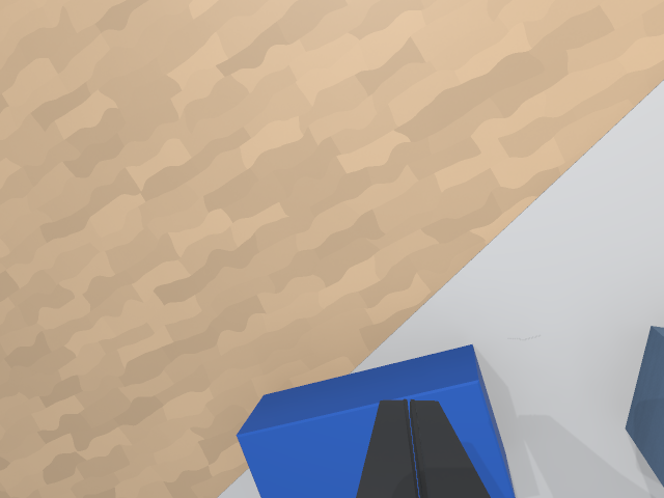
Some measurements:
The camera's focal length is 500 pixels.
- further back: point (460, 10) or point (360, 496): Point (460, 10)
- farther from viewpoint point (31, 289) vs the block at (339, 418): Point (31, 289)
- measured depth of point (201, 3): 20.4 centimeters
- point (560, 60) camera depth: 18.1 centimeters
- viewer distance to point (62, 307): 24.8 centimeters
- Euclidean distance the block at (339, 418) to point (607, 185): 13.6 centimeters
